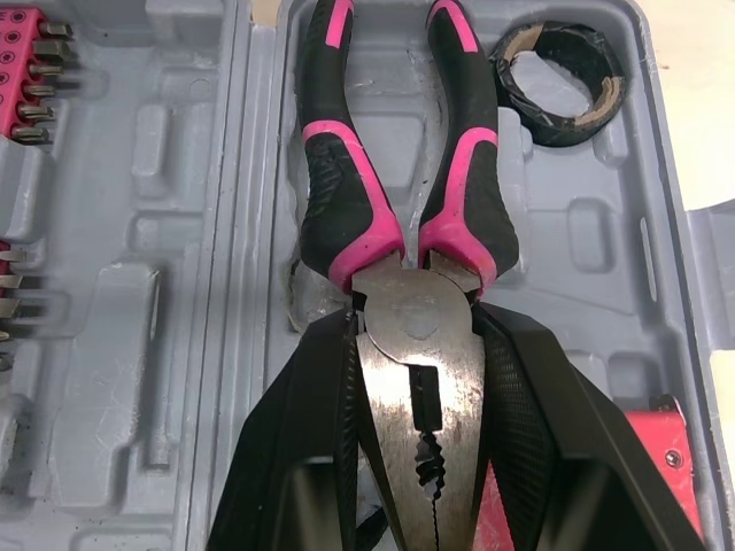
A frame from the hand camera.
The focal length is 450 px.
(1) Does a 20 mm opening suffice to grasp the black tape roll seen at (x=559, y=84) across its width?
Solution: No
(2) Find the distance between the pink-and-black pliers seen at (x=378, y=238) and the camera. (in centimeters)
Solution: 9.5 cm
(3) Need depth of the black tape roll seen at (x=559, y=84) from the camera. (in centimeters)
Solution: 15.5 cm
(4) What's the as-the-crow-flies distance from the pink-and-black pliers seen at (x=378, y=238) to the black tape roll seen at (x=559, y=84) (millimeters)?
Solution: 106 mm
